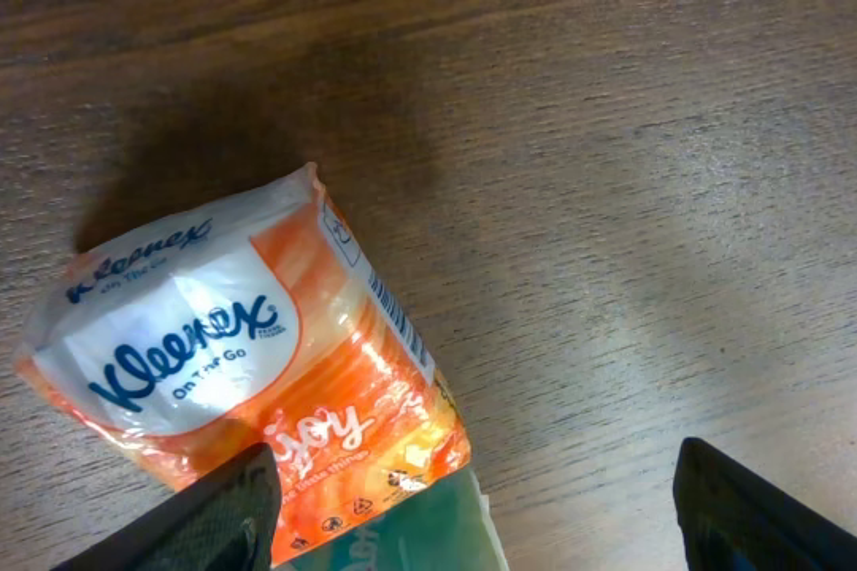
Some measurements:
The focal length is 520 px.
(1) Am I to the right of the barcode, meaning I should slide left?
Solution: Yep
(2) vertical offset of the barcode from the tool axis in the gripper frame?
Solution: Up 1.1 in
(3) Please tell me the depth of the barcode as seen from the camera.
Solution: 3.8 in
